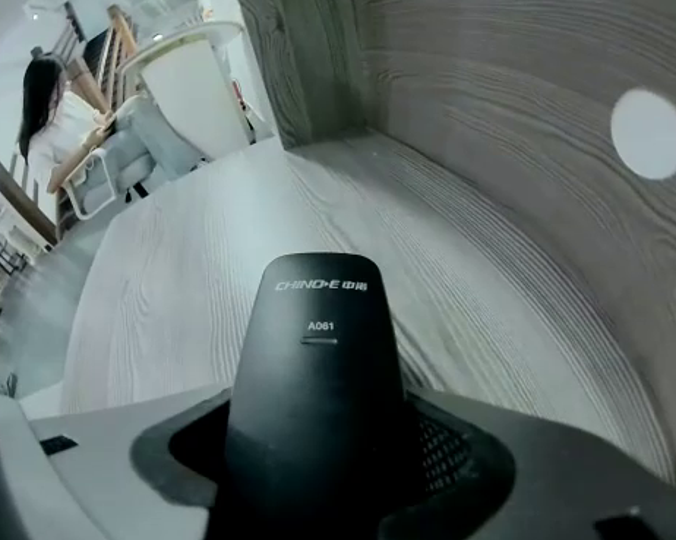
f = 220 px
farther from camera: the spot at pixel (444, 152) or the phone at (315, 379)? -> The spot at pixel (444, 152) is more distant.
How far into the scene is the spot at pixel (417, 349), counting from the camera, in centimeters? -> 12.0 cm or so.
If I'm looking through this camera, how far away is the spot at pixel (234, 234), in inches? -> Roughly 7.6 in.
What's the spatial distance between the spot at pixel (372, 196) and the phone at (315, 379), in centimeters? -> Approximately 17.3 cm.
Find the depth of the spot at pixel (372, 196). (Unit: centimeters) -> Roughly 20.4 cm.
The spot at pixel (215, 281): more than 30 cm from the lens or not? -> no
